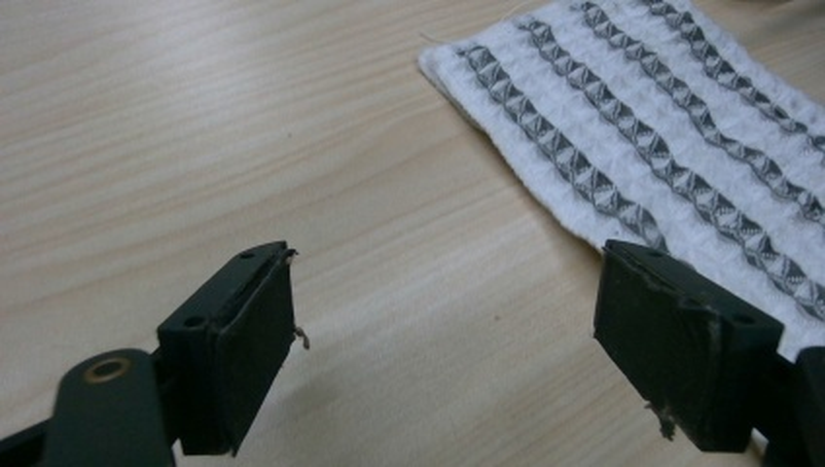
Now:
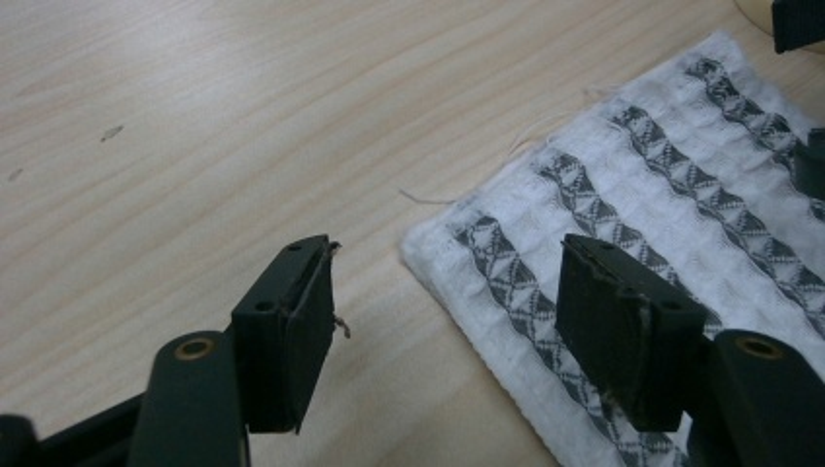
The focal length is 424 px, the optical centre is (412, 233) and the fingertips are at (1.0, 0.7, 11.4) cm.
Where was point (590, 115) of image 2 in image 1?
[557, 4]
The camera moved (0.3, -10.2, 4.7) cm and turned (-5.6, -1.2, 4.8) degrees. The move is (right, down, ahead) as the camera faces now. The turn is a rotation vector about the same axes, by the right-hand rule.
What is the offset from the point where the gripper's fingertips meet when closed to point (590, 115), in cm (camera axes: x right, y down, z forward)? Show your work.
Match in image 1: (557, 4)
Lens distortion: small
Without the rotation = (557, 4) rotated by (5.6, 1.2, -4.8) degrees = (554, -68)
Shift in y = -68 - 115 = -183 px
Pixels from centre = -68 - 233 = -301 px
Depth = (focal length × move down - pixels from centre × move ahead) / shift = (424 × (-10.2) - (-301) × 4.7) / (-183) = (-4324.8 - (-1414.7)) / (-183) = -2910.1 / (-183) = 15.9 cm
Right of the camera = (x - centre x) × depth / focal length = (590 - 412) × 15.9 / 424 = 6.7 cm
Down from the camera = (y - centre y) × depth / focal length = (115 - 233) × 15.9 / 424 = -4.4 cm
From the fingertips = (right, down, depth) - fingertips = (6.7, -4.4, 15.9) - (1.0, 0.7, 11.4) = (5.7, -5.1, 4.5) cm
Is that point where the fingertips would close? no
